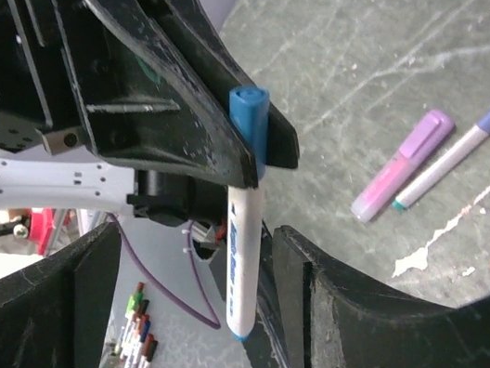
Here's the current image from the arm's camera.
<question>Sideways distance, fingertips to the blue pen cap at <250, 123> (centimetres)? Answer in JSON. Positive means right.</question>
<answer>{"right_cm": 1.7}</answer>
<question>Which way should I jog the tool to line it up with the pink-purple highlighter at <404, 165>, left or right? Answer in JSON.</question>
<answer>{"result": "right"}</answer>
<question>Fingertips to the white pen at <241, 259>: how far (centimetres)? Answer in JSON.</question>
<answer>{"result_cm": 2.1}</answer>
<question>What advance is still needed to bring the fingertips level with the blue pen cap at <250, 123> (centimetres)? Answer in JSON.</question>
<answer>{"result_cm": 1.1}</answer>
